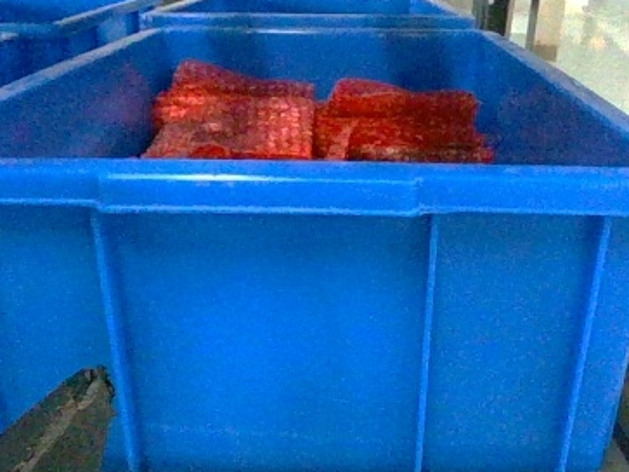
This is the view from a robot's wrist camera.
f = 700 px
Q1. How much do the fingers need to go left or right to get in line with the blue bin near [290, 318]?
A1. Probably 25 mm left.

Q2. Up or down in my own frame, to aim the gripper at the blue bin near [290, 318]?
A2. Move the gripper down.

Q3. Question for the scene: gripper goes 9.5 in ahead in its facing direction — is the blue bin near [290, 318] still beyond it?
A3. Nope.

